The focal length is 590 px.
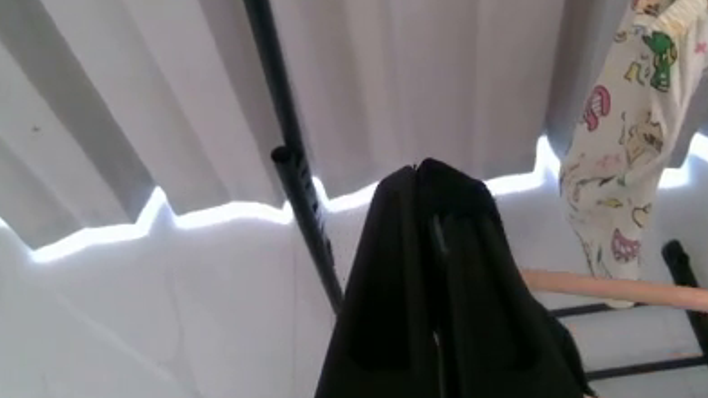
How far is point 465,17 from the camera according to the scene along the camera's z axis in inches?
45.42

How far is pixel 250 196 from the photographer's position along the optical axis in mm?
1514

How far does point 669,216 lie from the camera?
137.6cm

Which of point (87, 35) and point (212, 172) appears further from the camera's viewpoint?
point (212, 172)

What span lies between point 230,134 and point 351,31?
40.0cm

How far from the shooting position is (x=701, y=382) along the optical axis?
1.18 m

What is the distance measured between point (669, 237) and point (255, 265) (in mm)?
976

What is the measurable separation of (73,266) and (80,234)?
0.09 metres

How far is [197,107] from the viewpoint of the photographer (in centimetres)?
128.1

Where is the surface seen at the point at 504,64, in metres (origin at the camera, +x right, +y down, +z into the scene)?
(0.325, -0.289, 1.259)

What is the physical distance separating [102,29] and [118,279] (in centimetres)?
60.7

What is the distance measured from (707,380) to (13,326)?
5.035 ft

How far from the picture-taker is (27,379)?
4.332 feet

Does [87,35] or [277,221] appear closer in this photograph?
[87,35]

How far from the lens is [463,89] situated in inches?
51.40

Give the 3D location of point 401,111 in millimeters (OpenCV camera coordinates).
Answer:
(112, -202, 1361)

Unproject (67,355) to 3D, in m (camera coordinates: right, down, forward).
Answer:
(-0.646, 0.354, 1.344)

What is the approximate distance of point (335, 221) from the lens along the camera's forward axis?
146.0 cm

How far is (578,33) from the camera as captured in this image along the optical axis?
1.20 m

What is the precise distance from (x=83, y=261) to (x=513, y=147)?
1103 millimetres
